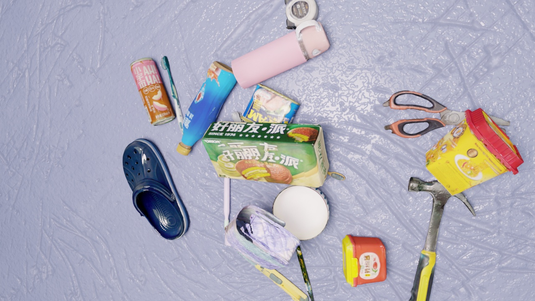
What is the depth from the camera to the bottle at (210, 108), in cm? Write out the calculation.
Edge pixels: (227, 65), (181, 154)
Real size parallel to the image plane ~ 22.0 cm
Apparent size = sqrt((227 - 181)**2 + (154 - 65)**2) = 100 px
Focal length ~ 380 px
Depth = focal length * real size / apparent size = 380 * 22.0 / 100 = 83.6 cm
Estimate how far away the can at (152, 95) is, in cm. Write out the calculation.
Edge pixels: (140, 59), (164, 123)
Real size parallel to the image plane ~ 15.7 cm
Apparent size = sqrt((164 - 140)**2 + (123 - 59)**2) = 68 px
Depth = focal length * real size / apparent size = 380 * 15.7 / 68 = 87.7 cm
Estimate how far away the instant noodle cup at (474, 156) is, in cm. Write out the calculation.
Edge pixels: (504, 132), (447, 190)
Real size parallel to the image plane ~ 14.6 cm
Apparent size = sqrt((504 - 447)**2 + (190 - 132)**2) = 81 px
Depth = focal length * real size / apparent size = 380 * 14.6 / 81 = 68.5 cm
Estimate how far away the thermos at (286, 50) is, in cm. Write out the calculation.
Edge pixels: (235, 77), (324, 30)
Real size parallel to the image plane ~ 20.3 cm
Apparent size = sqrt((324 - 235)**2 + (77 - 30)**2) = 101 px
Depth = focal length * real size / apparent size = 380 * 20.3 / 101 = 76.4 cm
